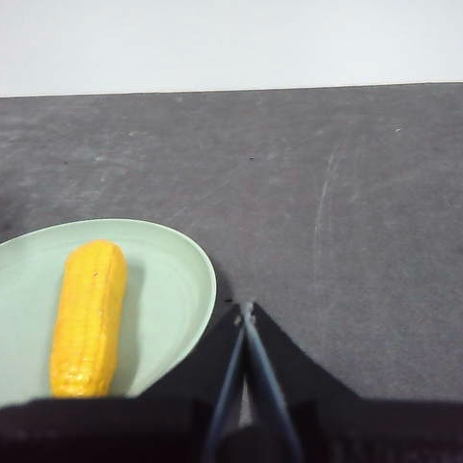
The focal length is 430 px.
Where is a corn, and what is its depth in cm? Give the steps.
Position in the image: (85, 347)
Opposite edges: (57, 315), (119, 323)
Size in the image = √((119 − 57)² + (323 − 315)²) = 63 px
Real size ≈ 3.6 cm
Depth = focal length × real size / size in the image = 430 × 3.6 / 63 = 24.6 cm
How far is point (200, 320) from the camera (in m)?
0.276
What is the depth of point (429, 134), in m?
0.553
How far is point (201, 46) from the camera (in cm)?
73.2
